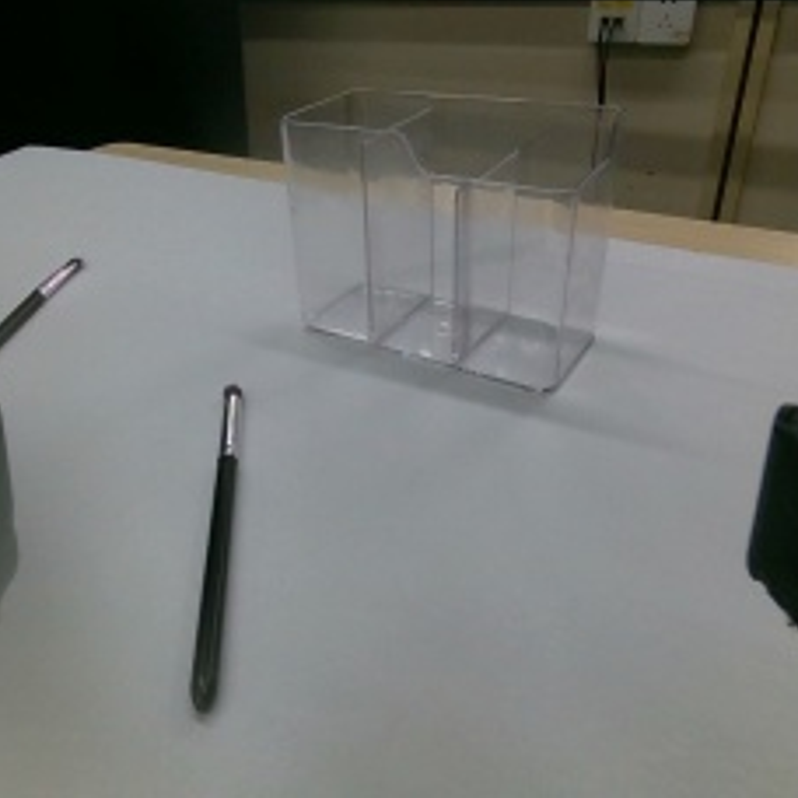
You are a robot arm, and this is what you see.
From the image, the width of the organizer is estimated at 131 mm.
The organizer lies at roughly 295 mm from the camera.
